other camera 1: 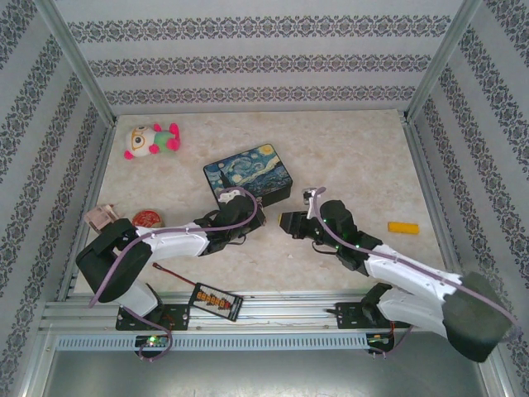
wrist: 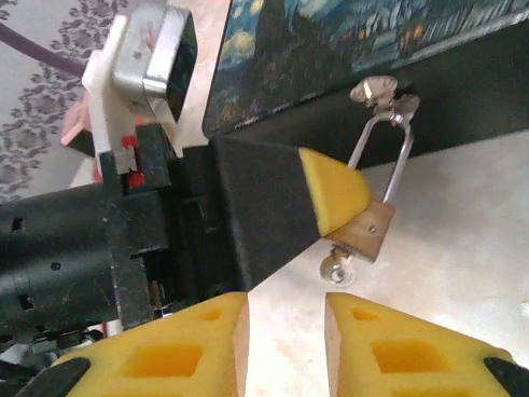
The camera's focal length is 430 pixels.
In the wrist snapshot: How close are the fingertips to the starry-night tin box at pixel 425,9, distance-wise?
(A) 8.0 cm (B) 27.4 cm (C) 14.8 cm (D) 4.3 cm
(C) 14.8 cm
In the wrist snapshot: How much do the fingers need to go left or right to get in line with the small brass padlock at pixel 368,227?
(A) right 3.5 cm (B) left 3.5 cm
(A) right 3.5 cm
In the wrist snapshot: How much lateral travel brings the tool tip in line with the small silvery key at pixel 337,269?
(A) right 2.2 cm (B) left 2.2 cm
(A) right 2.2 cm
